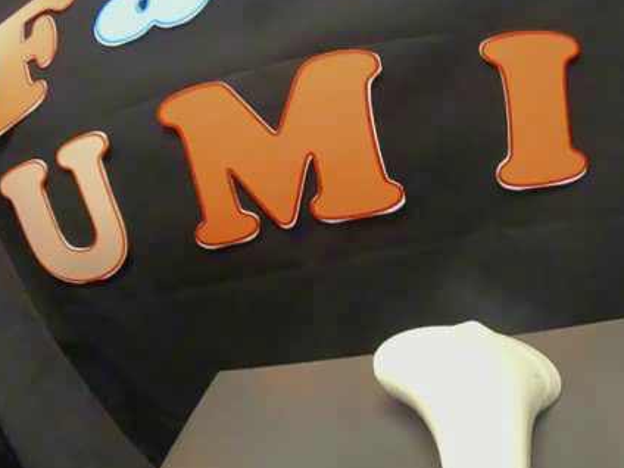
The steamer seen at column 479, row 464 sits 7.4 inches from the camera.
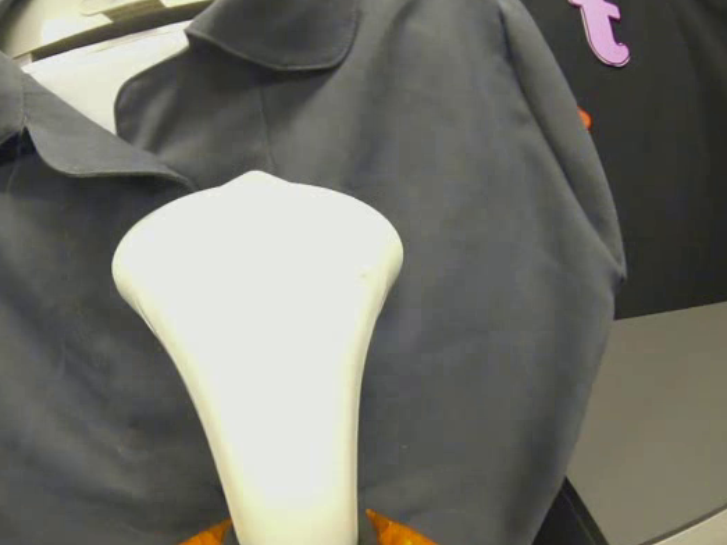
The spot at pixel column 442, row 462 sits 9.8 inches from the camera.
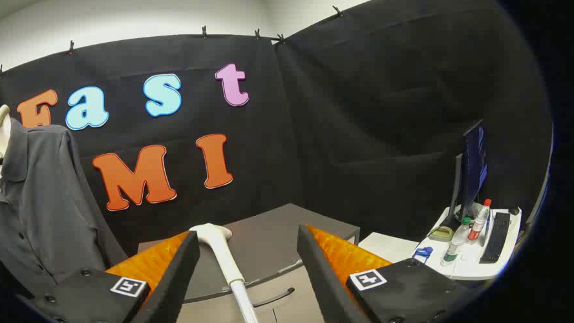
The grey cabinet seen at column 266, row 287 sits 14.1 inches from the camera.
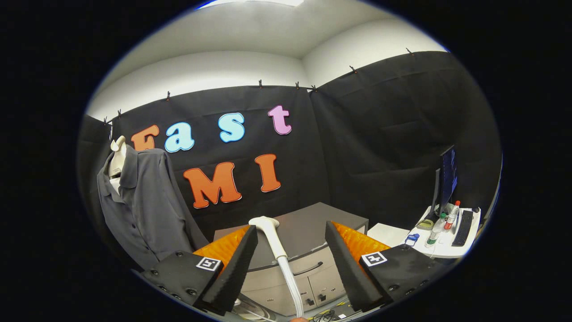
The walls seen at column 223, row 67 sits 47.7 inches from the camera.
